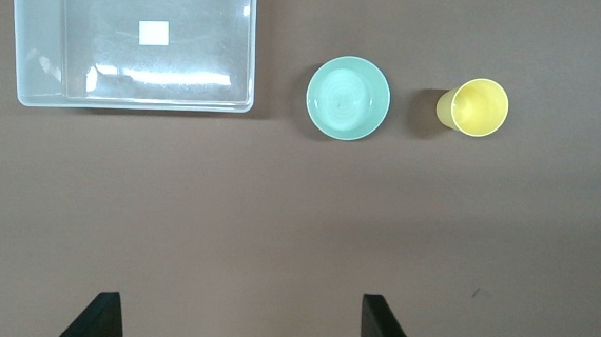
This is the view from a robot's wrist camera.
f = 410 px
Width-wise, the mint-green bowl comes in at 12.4cm.
A string stretched from the mint-green bowl at [349, 98] to the yellow cup at [478, 106] would measure 18.6cm.
The distance between the lens and the mint-green bowl is 63.2cm.
Seen from the camera, the yellow cup lies at a depth of 59.2cm.
